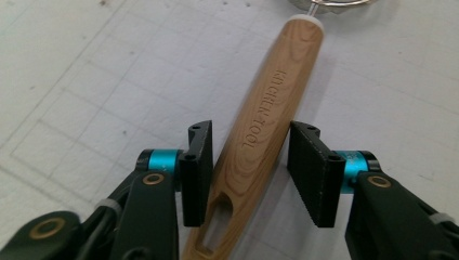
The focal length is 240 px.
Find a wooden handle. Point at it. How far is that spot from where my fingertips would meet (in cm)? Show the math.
Where the fingertips would meet: pixel (249, 145), depth ≈ 11.4 cm
Wooden handle: pixel (252, 147), depth ≈ 9.8 cm
Ahead = object depth - fingertip depth = 9.8 - 11.4 = -1.6 cm
Right of the fingertips ≈ 0.0 cm
Down from the fingertips ≈ 0.0 cm
Straight-line distance = √(ahead² + right² + down²) = √((-1.6)² + 0.0² + 0.0²) = 1.6 cm
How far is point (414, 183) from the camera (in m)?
0.11
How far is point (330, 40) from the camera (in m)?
0.14
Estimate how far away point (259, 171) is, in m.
0.10
